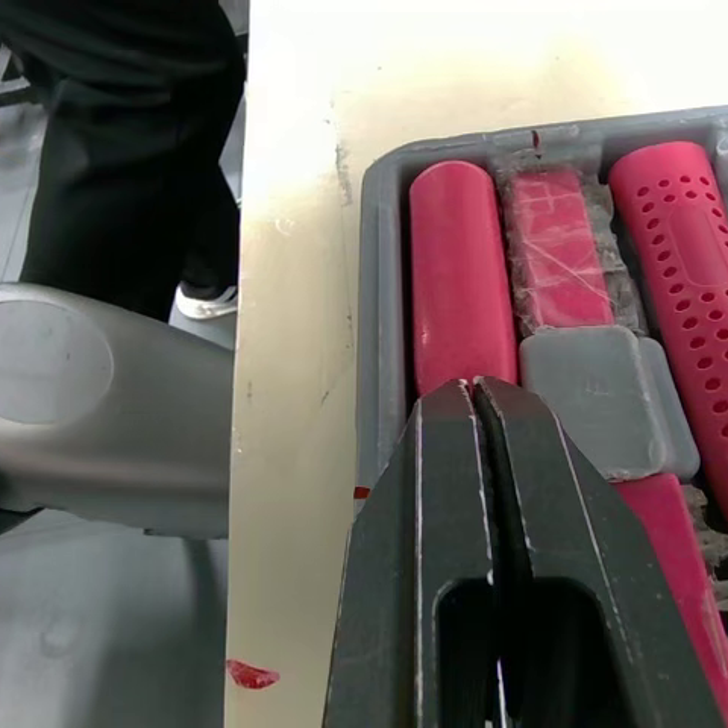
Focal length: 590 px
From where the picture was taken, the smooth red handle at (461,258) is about 4.9 inches away.
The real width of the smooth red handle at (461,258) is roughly 0.8 inches.
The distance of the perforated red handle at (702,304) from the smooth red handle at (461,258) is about 1.9 inches.
